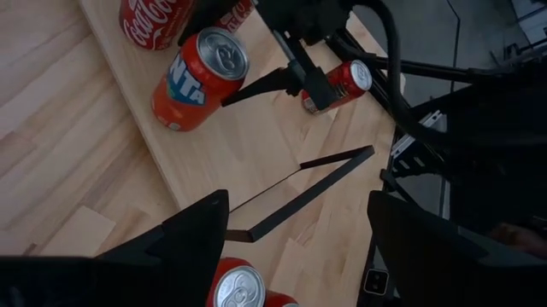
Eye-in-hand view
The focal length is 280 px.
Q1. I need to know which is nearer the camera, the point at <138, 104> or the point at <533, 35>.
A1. point at <138, 104>

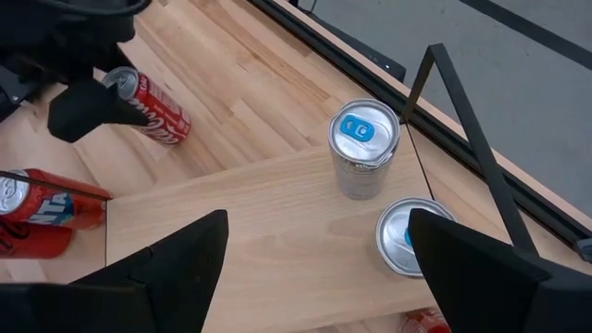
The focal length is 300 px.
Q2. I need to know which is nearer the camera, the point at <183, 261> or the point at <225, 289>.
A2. point at <183, 261>

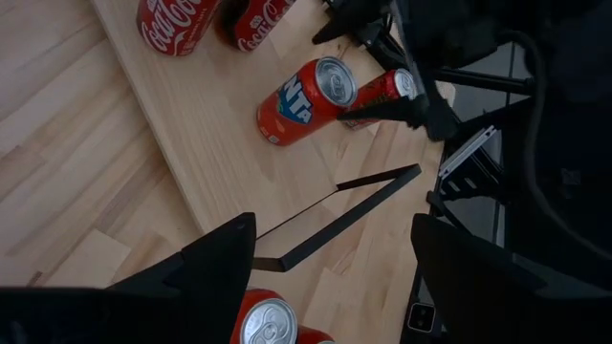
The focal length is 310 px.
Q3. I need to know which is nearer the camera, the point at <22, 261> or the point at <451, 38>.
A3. point at <451, 38>

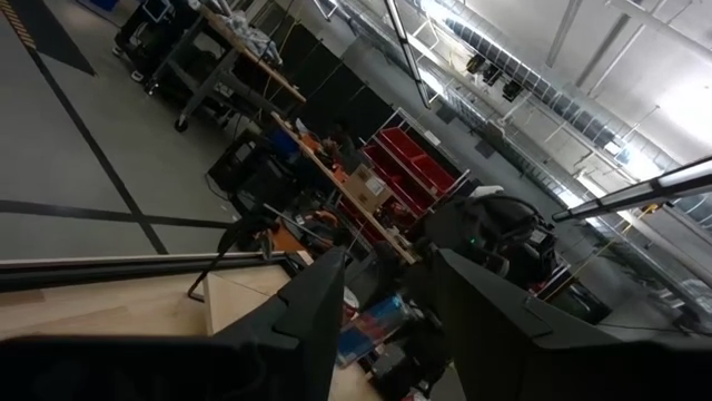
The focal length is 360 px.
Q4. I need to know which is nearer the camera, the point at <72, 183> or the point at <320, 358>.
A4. point at <320, 358>

